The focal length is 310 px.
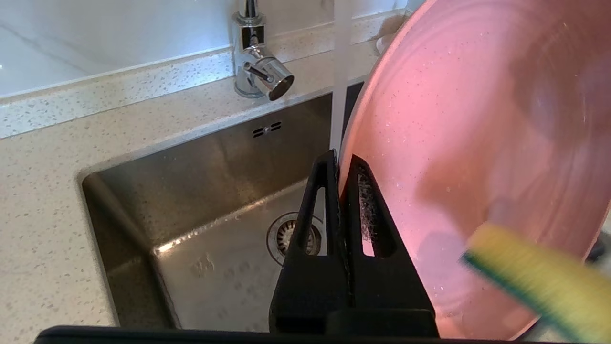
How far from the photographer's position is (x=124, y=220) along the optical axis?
17.16 inches

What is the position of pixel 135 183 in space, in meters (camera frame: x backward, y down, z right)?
(-0.409, 0.010, -0.224)

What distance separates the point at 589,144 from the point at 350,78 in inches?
14.81

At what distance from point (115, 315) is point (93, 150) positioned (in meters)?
0.210

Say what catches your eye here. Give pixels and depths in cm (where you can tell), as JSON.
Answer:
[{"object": "green-edged sponge", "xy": [539, 282]}, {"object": "drain strainer", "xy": [282, 234], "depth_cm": 55.6}, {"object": "plate", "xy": [477, 143], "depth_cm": 18.0}]

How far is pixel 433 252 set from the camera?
18.2 cm

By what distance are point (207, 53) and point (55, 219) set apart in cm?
28.0

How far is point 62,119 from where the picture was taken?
39.5 centimetres

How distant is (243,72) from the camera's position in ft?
1.417

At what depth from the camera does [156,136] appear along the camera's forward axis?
402mm

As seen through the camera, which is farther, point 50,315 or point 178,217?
point 178,217

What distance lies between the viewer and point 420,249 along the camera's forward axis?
0.177 metres

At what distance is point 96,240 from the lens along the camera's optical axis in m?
0.317

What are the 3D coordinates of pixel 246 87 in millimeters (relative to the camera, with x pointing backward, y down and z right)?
(-447, -128, -84)

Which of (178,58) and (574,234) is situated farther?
(178,58)

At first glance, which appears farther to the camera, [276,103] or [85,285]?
[276,103]

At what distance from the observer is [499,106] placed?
0.177 metres

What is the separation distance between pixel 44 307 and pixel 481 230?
353mm
